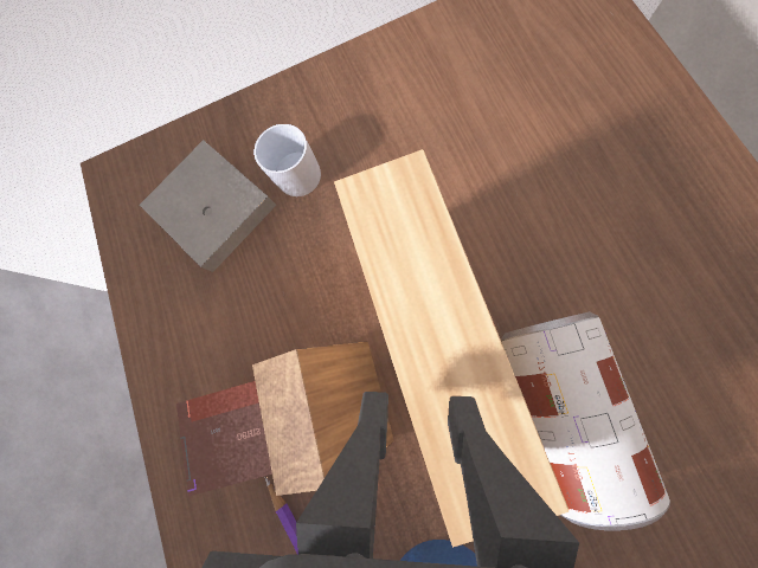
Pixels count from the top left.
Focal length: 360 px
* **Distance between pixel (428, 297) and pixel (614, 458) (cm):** 14.9
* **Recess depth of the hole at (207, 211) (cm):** 0.3
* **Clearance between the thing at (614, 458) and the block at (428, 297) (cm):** 1.5
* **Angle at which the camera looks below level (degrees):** 76
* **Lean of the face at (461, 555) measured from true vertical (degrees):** 4
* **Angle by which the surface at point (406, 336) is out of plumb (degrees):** 90
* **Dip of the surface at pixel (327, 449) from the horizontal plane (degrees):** 68
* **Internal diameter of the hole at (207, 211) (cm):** 1.0
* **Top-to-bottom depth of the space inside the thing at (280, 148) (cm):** 3.9
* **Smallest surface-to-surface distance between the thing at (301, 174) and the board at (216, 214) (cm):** 1.3
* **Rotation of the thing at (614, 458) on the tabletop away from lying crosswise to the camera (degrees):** 77
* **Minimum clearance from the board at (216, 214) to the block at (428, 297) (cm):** 10.4
